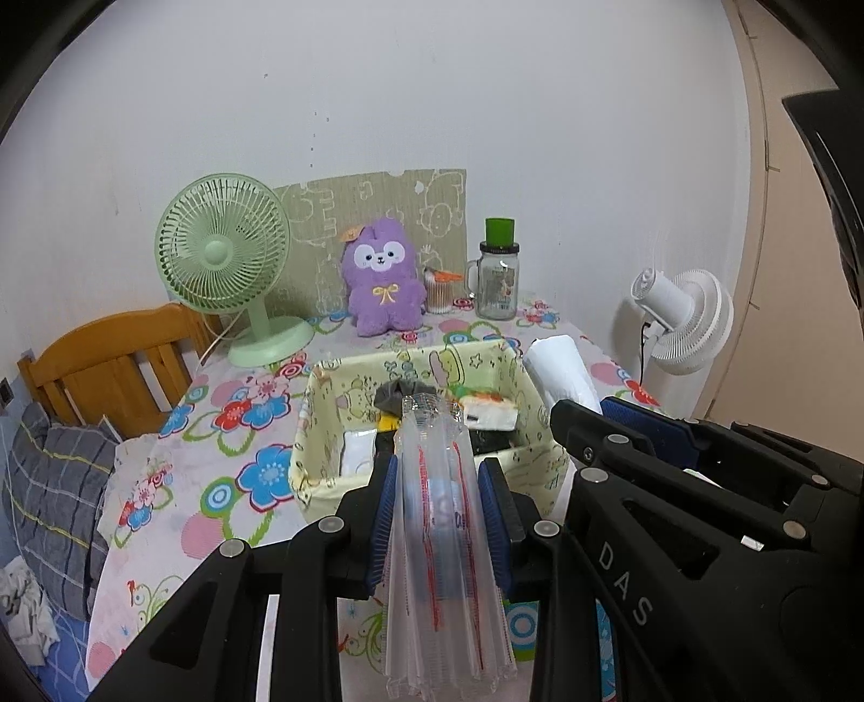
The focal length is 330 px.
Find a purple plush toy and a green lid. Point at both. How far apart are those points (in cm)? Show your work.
Purple plush toy: pixel (381, 278), depth ~ 54.5 cm
Green lid: pixel (499, 232), depth ~ 52.4 cm
Offset in the image plane ~ 21.7 cm
Depth offset = 54.5 - 52.4 = 2.1 cm
Total distance = sqrt(offset in the image plane**2 + depth offset**2) = sqrt(21.7**2 + 2.1**2) = 21.8 cm
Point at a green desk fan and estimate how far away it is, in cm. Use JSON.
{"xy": [227, 260], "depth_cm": 37.0}
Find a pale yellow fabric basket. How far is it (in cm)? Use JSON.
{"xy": [319, 411], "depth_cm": 27.9}
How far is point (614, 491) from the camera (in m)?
0.066
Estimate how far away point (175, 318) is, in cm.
55.1
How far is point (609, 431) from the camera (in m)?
0.103
